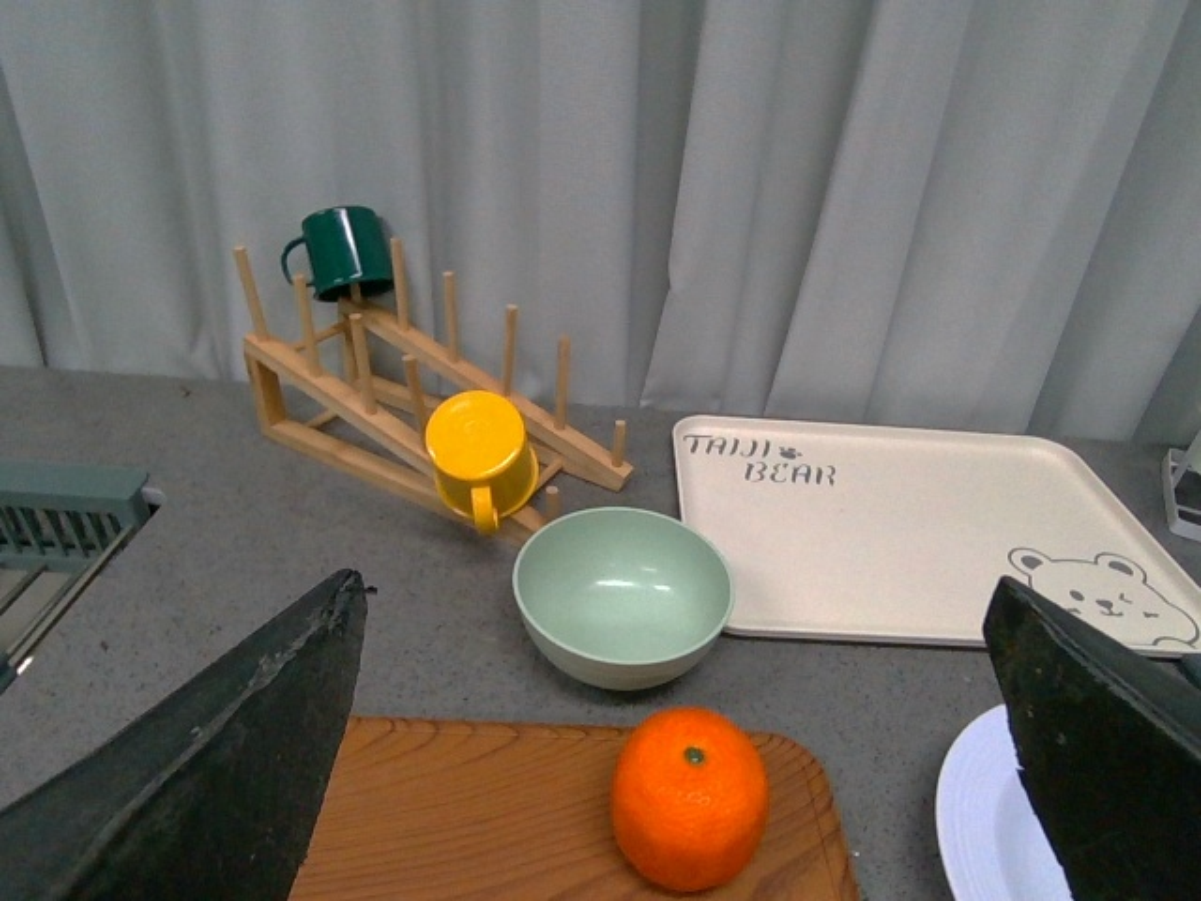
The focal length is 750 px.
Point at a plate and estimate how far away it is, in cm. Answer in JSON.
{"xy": [999, 858], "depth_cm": 35.3}
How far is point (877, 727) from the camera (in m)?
0.446
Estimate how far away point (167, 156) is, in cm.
65.7
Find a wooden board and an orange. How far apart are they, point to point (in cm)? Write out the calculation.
Wooden board: pixel (440, 808), depth ≈ 37.6 cm
Orange: pixel (689, 779), depth ≈ 32.5 cm
Gap in the image plane ≈ 12.5 cm
Depth gap = 37.6 - 32.5 = 5.1 cm
Total distance = sqrt(gap in the image plane^2 + depth gap^2) = sqrt(12.5^2 + 5.1^2) = 13.5 cm
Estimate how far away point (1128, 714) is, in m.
0.074
